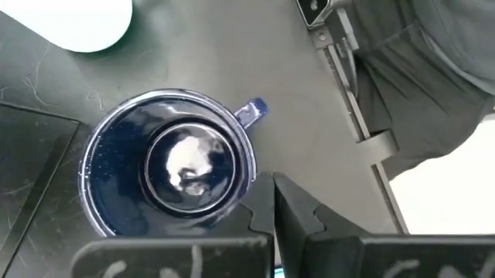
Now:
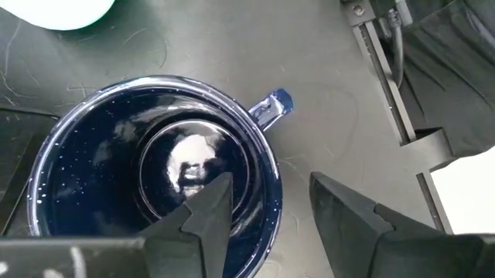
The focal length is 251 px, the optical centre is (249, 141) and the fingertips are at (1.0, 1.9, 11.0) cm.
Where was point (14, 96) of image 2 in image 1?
[42, 104]
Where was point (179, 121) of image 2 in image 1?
[178, 124]
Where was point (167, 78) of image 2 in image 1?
[172, 90]
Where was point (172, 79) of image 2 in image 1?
[175, 91]
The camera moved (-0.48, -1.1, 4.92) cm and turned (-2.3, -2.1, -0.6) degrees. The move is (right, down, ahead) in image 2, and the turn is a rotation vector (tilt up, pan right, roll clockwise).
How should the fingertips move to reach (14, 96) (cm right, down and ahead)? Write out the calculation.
Same point in image 1: (42, 104)
Lens distortion: small
Corrected for the turn = (42, 104) rotated by (2.3, 2.1, 0.6) degrees = (56, 93)
Disparity in x = 56 - 14 = 42 px
Pixels from centre = 56 - 249 = -193 px
Depth = (focal length * move right - pixels from centre * move ahead) / disparity = (251 * (-0.48) - (-193) * 4.92) / 42 = (-120.48 - (-949.56)) / 42 = 829.08 / 42 = 19.7 cm
Right of the camera ~ -18.7 cm
Down from the camera ~ -3.6 cm
From the fingertips = (right, down, depth) - fingertips = (-18.7, -3.6, 19.7) - (1.0, 1.9, 11.0) = (-19.7, -5.5, 8.7) cm
Would the fingertips close on that exact spot? no
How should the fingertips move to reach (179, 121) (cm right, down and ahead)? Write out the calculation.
Same point in image 1: (178, 124)
Lens distortion: small
Corrected for the turn = (178, 124) rotated by (2.3, 2.1, 0.6) degrees = (188, 113)
Disparity in x = 188 - 179 = 9 px, too small to triangulate
Estimated depth ~ 16.6 cm
Right of the camera = (x - centre x) * depth / focal length = (179 - 249) * 16.6 / 251 = -4.6 cm
Down from the camera = (y - centre y) * depth / focal length = (121 - 141) * 16.6 / 251 = -1.3 cm
From the fingertips = (right, down, depth) - fingertips = (-4.6, -1.3, 16.6) - (1.0, 1.9, 11.0) = (-5.6, -3.2, 5.6) cm
Would the fingertips close on that exact spot? no
